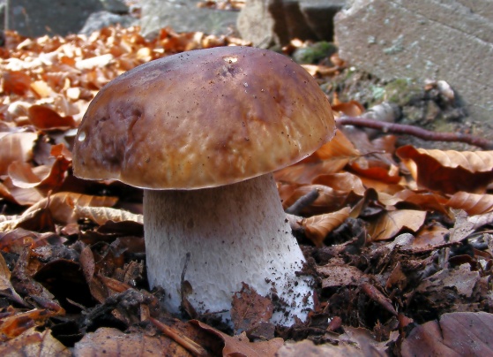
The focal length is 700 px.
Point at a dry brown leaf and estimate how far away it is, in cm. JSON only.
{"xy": [70, 204], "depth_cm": 40.2}
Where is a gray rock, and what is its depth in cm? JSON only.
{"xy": [106, 21], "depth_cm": 125.2}
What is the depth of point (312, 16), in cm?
69.4
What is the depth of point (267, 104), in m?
0.28
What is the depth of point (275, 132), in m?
0.28
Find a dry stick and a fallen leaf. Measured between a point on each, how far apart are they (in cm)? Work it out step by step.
Dry stick: pixel (302, 202), depth ≈ 40.0 cm
Fallen leaf: pixel (395, 224), depth ≈ 38.4 cm
Gap across the image ≈ 5.1 cm
Depth gap = 40.0 − 38.4 = 1.6 cm
Straight-line distance = √(gap across the image² + depth gap²) = √(5.1² + 1.6²) = 5.3 cm
